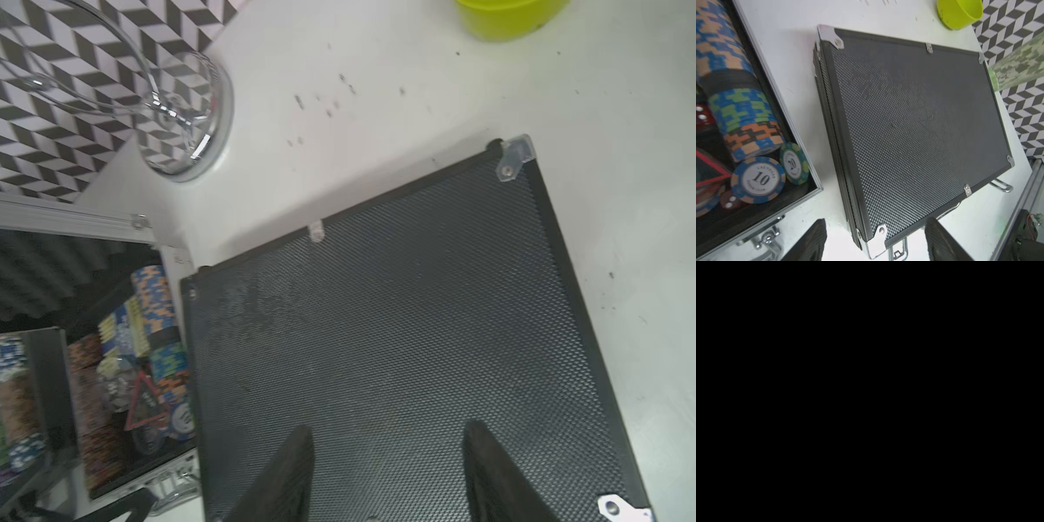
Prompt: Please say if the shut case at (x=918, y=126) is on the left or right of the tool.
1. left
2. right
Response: 2.

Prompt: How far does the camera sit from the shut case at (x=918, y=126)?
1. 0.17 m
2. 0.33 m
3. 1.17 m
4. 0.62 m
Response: 1.

